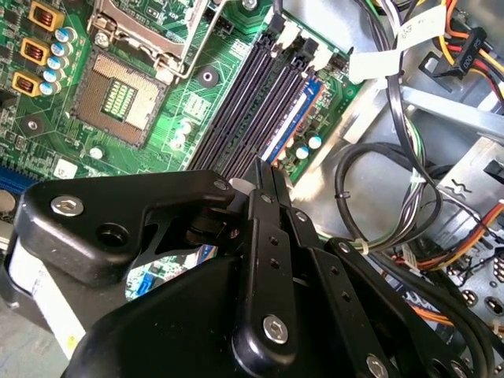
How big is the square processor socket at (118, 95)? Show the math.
Actual size ~ 4.2 cm
Edges: (102, 130), (133, 66)
Size in pixels = sqrt((133 - 102)**2 + (130 - 66)**2) = 71 px
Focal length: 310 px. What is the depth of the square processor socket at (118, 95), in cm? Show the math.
Distance = focal length * actual size / size in pixels = 310 * 4.2 / 71 = 18.3 cm
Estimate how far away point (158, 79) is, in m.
0.173
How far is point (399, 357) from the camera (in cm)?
8.2
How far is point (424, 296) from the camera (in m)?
0.183
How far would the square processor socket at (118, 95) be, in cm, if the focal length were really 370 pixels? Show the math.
Distance = focal length * actual size / size in pixels = 370 * 4.2 / 71 = 21.9 cm
